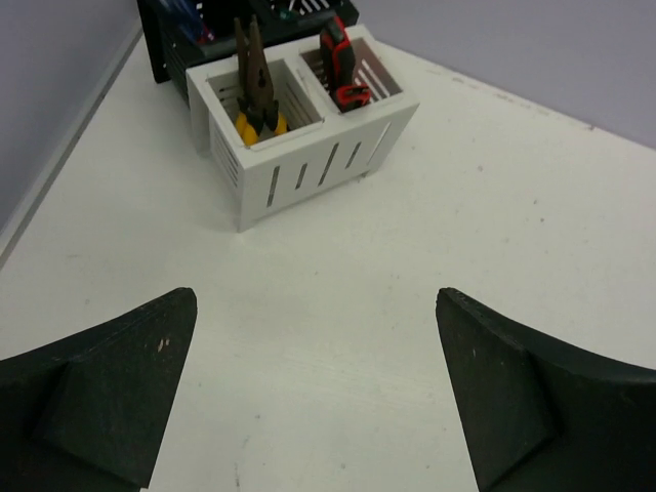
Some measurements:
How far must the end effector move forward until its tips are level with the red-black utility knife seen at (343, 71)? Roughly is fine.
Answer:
approximately 27 cm
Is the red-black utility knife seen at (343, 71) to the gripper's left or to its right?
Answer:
right
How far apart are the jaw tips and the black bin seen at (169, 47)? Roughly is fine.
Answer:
approximately 34 cm
